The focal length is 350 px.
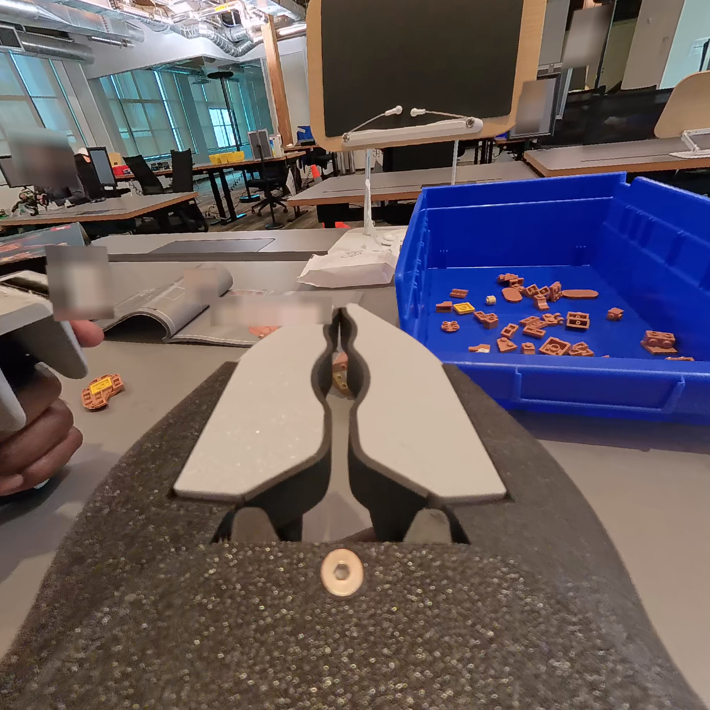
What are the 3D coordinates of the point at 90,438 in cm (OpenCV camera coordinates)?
(-19.9, 6.2, 25.7)

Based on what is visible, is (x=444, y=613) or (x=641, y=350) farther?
(x=641, y=350)

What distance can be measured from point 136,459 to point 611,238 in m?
0.461

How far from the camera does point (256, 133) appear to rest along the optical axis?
143.70 inches

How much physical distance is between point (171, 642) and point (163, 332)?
399mm

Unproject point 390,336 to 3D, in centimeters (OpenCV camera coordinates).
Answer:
(1.1, -0.6, 10.7)

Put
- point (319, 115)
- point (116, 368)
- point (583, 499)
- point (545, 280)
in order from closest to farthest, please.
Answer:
1. point (583, 499)
2. point (116, 368)
3. point (545, 280)
4. point (319, 115)

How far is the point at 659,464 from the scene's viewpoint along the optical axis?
0.203 meters

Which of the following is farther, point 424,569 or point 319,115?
point 319,115

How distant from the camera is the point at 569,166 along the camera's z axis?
1.432m

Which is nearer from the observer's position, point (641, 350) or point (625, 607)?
point (625, 607)

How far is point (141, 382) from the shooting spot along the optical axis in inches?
12.22

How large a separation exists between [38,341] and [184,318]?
20.6cm

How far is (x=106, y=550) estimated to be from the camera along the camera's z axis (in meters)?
0.055

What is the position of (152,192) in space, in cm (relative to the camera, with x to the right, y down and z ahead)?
(-267.6, -216.0, 432.7)

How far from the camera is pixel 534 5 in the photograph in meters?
0.419

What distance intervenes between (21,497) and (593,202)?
1.855 feet

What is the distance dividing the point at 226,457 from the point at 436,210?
16.64 inches

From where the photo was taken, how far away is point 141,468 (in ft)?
0.220

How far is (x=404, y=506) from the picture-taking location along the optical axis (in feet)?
0.232

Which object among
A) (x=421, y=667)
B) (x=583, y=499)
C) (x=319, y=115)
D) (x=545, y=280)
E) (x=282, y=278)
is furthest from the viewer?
(x=319, y=115)

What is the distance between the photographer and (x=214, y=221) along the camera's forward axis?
478.7 cm

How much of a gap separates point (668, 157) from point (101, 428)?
1978 mm
